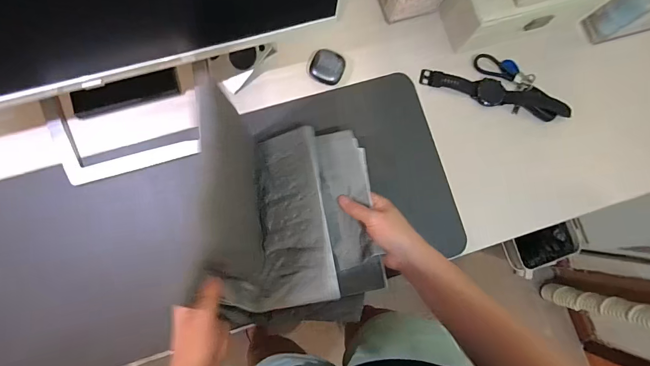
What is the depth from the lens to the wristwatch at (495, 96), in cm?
54.7
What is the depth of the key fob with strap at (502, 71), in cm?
54.7
